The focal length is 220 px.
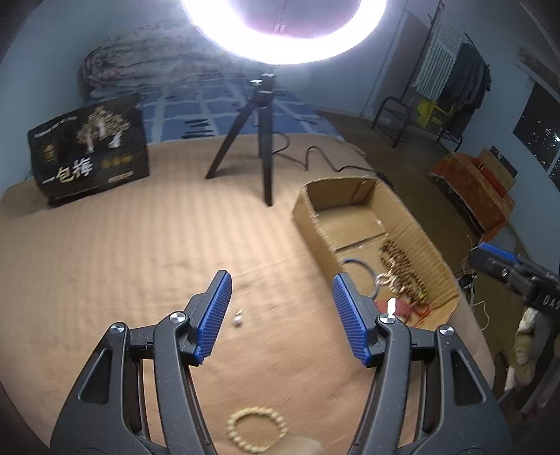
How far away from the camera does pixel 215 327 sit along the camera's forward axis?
0.082 m

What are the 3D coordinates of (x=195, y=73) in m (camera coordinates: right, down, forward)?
(-0.383, -0.659, 0.747)

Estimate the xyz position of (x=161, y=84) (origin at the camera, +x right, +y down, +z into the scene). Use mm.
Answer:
(-527, -599, 704)

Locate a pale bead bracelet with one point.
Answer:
[257, 428]

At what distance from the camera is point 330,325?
0.766 ft

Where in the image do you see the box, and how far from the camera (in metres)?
[308,223], 0.280 metres

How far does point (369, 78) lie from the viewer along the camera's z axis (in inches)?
60.63

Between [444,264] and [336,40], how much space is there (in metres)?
0.357

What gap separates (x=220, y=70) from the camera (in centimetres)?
79.0

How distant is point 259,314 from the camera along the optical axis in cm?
22.7

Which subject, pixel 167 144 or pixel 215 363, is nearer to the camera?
pixel 215 363

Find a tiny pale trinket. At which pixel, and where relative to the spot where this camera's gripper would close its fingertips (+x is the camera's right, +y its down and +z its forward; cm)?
(238, 320), offset (-4.6, 7.4, 8.6)

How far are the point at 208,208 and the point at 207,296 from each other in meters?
0.242

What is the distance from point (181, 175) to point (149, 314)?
241mm

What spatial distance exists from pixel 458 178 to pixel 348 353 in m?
1.570

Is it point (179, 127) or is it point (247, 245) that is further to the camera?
point (179, 127)

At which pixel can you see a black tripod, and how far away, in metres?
(263, 139), 0.301 metres

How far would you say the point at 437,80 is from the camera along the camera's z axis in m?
1.222

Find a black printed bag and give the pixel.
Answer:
(87, 153)

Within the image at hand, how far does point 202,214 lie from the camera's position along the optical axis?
302mm

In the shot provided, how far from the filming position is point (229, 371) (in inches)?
6.94

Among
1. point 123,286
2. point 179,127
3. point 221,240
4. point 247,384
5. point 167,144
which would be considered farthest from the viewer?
point 179,127
